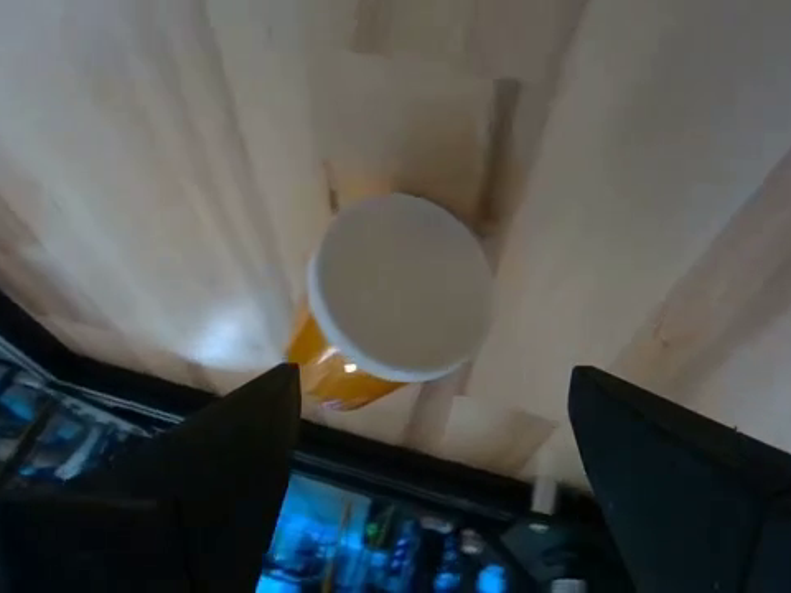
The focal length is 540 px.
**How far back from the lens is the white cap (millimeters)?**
115 millimetres.

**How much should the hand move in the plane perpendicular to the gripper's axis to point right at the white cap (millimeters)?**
Left by 9 millimetres and up by 20 millimetres.

